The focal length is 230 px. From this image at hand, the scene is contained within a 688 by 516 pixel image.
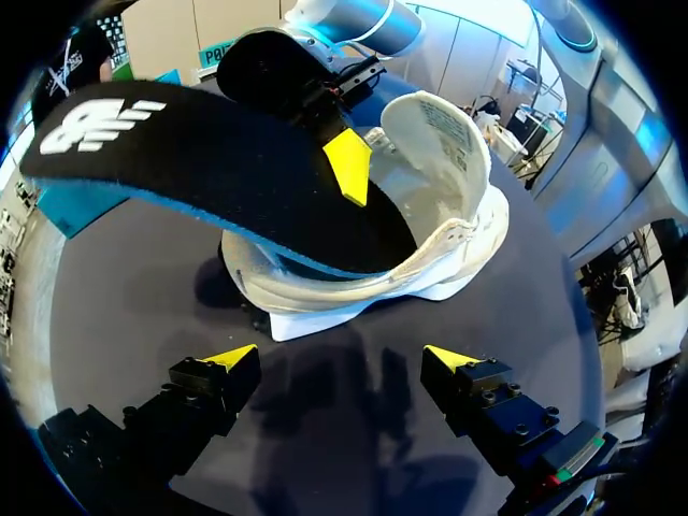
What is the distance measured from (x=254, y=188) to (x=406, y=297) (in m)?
0.174

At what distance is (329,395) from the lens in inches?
6.45

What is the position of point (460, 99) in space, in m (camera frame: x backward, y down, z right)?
(-1.847, -1.890, 1.368)

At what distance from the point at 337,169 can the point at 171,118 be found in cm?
8.3

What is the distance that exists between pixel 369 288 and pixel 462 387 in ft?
0.233

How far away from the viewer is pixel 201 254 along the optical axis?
8.43 inches

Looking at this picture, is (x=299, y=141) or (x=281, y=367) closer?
(x=299, y=141)

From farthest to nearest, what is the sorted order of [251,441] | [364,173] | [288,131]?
1. [251,441]
2. [364,173]
3. [288,131]

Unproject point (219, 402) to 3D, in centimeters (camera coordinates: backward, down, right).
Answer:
(-6.0, 4.9, -4.3)

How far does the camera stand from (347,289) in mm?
122

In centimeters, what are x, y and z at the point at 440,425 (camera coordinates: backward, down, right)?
(-15.1, 14.5, 8.8)

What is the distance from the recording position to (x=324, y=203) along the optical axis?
9.6 cm

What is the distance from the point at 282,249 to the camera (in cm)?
7.4

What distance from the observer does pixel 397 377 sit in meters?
0.172

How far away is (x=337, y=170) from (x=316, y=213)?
0.117 feet

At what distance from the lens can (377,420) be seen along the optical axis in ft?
0.507

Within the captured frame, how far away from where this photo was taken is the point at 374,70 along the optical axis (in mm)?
121

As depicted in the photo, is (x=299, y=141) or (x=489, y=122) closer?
(x=299, y=141)

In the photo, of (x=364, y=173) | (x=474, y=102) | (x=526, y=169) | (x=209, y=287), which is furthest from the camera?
(x=474, y=102)

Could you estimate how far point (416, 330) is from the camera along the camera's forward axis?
192mm

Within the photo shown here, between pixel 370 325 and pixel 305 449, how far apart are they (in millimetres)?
126

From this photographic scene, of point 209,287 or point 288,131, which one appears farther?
point 209,287

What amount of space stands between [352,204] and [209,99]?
8.5 cm
